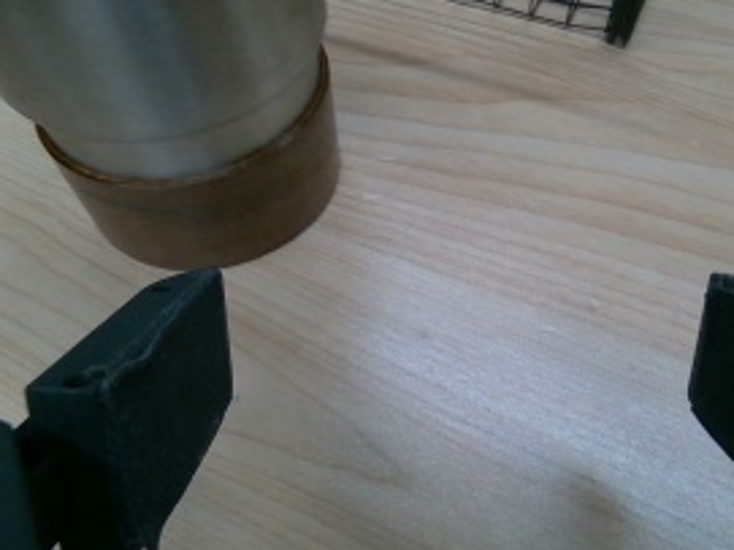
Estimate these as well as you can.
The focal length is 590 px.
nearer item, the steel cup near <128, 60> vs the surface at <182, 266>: The steel cup near <128, 60>.
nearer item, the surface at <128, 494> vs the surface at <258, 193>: The surface at <128, 494>.
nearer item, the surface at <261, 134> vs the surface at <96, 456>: The surface at <96, 456>.
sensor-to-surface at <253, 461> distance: 0.124 m.
